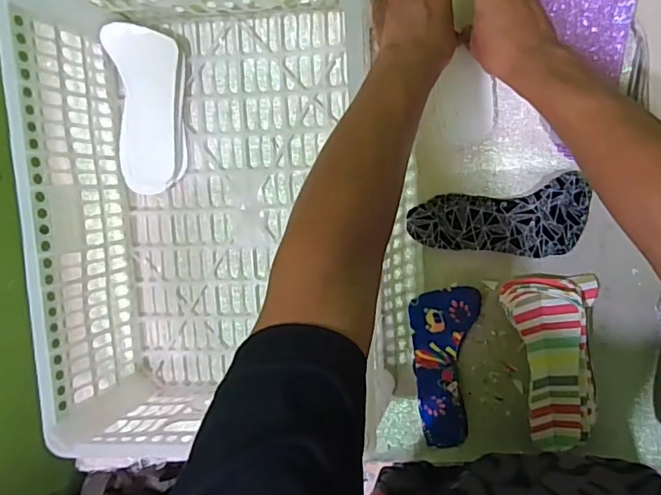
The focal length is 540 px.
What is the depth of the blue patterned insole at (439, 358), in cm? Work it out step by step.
Edge pixels: (445, 288), (445, 448)
Real size ≈ 17.8 cm
Apparent size = 448 - 288 = 160 px
Distance from the camera = focal length · real size / apparent size = 540 · 17.8 / 160 = 60.1 cm
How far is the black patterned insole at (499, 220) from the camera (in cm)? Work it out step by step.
Edge pixels: (406, 229), (592, 195)
Real size ≈ 20.1 cm
Apparent size = √((592 - 406)² + (229 - 195)²) = 189 px
Distance from the camera = focal length · real size / apparent size = 540 · 20.1 / 189 = 57.4 cm
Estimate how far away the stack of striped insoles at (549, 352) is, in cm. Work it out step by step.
Edge pixels: (548, 275), (548, 450)
Real size ≈ 18.4 cm
Apparent size = 450 - 275 = 175 px
Distance from the camera = focal length · real size / apparent size = 540 · 18.4 / 175 = 56.8 cm
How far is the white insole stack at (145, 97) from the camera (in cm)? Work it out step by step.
Edge pixels: (131, 22), (159, 194)
Real size ≈ 19.2 cm
Apparent size = √((159 - 131)² + (194 - 22)²) = 174 px
Distance from the camera = focal length · real size / apparent size = 540 · 19.2 / 174 = 59.6 cm
